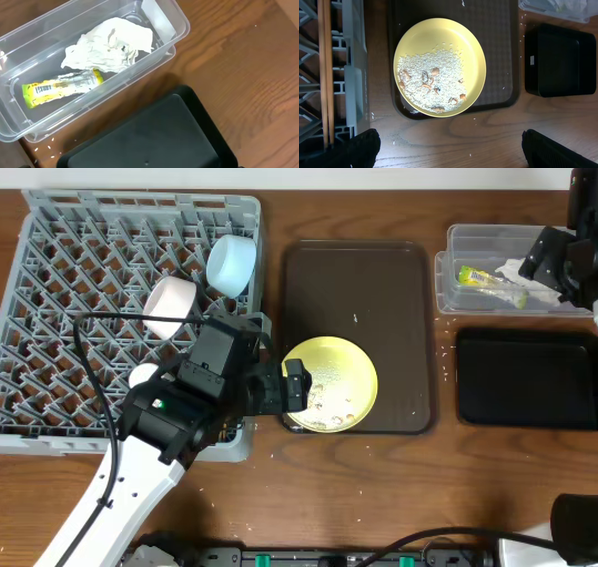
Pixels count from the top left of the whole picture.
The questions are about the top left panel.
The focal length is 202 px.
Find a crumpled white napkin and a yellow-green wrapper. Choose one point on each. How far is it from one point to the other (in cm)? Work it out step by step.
Crumpled white napkin: pixel (108, 46), depth ≈ 36.9 cm
Yellow-green wrapper: pixel (61, 88), depth ≈ 34.6 cm
Gap in the image plane ≈ 11.1 cm
Depth gap = 36.9 - 34.6 = 2.3 cm
Distance = √(gap in the image plane² + depth gap²) = √(11.1² + 2.3²) = 11.3 cm
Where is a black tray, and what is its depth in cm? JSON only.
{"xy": [145, 160], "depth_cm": 37.3}
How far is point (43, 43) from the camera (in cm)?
33.7
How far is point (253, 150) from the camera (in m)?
0.397
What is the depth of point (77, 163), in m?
0.361
